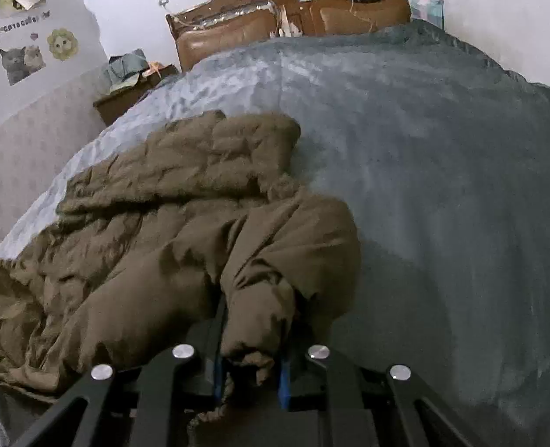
Point (171, 76) lies at roughly one hundred fifty-nine centimetres from the camera.
Measured from the camera, the farther of point (414, 303) and the wooden headboard at pixel (293, 21) is the wooden headboard at pixel (293, 21).
The z-distance from the camera to point (370, 281) is twenty-four centimetres.
Of point (426, 93) and point (134, 13), the one farther from the camera is point (134, 13).
